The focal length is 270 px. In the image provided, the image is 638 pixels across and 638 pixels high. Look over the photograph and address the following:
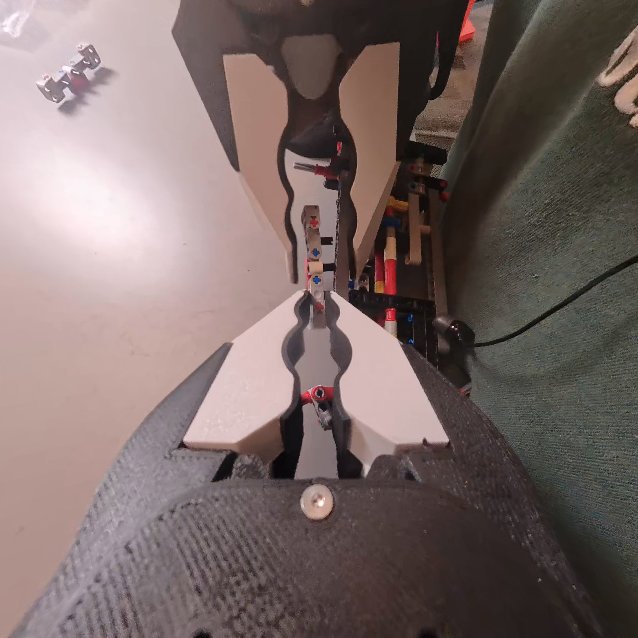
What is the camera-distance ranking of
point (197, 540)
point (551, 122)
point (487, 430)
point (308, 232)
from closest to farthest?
point (197, 540) < point (487, 430) < point (551, 122) < point (308, 232)

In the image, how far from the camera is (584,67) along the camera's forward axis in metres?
0.092

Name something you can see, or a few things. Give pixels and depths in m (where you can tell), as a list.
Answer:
- pale desk (121,241): 0.217 m
- long dark grey beam (347,237)

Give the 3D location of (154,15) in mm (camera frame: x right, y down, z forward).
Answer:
(-195, -358, 316)

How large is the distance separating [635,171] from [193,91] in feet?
1.175

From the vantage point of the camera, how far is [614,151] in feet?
0.260

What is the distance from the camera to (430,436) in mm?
66

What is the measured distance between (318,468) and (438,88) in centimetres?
113.2

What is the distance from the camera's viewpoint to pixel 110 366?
0.610 ft

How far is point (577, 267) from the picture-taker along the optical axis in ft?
0.290

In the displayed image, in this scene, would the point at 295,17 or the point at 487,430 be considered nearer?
the point at 487,430

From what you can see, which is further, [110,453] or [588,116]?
[110,453]

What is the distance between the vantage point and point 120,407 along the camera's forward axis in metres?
0.178

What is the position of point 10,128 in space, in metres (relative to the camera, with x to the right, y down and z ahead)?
(-0.284, -0.175, 0.246)

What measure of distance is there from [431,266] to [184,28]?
16.3 centimetres

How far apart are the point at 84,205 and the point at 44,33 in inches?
9.73

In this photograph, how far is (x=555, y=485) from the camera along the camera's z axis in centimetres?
10.2

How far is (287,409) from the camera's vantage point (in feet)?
0.235
